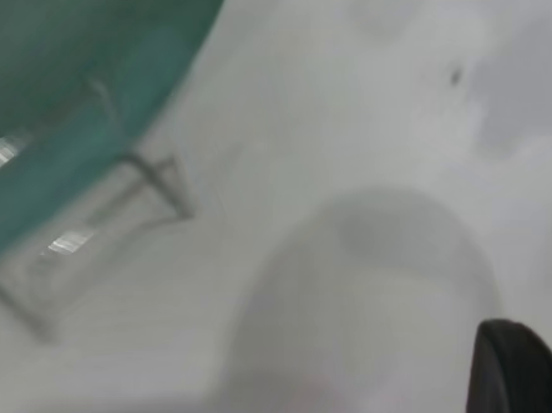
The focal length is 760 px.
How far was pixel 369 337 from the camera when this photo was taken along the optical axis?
32.9cm

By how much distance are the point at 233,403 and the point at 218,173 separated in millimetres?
100

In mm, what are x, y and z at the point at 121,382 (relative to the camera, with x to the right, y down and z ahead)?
(-64, 73, 315)

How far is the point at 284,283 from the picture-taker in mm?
331

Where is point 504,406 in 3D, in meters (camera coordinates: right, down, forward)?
(0.030, 0.027, 0.103)

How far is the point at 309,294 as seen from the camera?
1.088 ft

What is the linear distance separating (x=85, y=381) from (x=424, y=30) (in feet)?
0.74

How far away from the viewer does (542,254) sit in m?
0.35

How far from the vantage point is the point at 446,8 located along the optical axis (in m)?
0.38

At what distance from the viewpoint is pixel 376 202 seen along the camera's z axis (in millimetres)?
345

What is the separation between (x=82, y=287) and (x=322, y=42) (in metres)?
0.16

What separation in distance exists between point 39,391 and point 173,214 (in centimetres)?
9.1

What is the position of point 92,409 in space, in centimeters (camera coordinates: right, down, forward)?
(-7.5, 8.3, 31.2)

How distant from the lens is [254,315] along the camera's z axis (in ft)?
1.07

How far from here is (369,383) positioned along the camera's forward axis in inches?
12.78

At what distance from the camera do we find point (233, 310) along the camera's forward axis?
12.83 inches

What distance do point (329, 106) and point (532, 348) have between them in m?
0.25

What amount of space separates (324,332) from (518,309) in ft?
0.28
